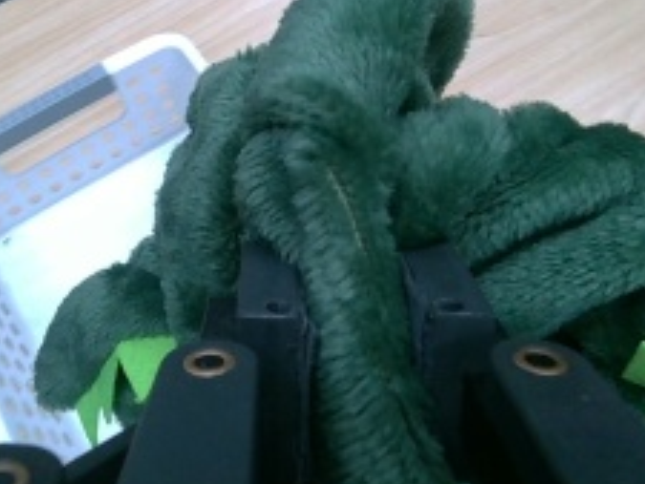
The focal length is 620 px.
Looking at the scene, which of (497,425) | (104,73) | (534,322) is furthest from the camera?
(104,73)

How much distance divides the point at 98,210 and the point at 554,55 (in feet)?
1.033

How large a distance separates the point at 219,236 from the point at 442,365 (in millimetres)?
38

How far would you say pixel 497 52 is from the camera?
0.426 meters

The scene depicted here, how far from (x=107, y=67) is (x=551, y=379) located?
31.6cm

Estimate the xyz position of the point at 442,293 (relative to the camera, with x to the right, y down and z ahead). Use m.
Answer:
(0.015, 0.007, 0.082)

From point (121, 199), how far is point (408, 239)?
31.6 cm

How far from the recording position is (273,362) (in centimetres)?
7.5

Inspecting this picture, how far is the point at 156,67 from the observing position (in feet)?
1.126

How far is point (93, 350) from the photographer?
11.6 cm

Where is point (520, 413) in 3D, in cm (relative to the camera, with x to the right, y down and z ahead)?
(2.0, 1.8, 6.5)

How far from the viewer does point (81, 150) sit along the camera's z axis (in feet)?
1.164

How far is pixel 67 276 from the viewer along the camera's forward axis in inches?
14.07

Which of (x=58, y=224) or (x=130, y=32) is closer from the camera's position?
(x=58, y=224)

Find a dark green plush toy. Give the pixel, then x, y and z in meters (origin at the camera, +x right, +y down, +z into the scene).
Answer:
(428, 173), at (0.016, -0.010, 0.095)

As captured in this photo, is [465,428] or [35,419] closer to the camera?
[465,428]

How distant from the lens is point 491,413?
7.1cm

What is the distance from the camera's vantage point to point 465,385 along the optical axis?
0.079 m
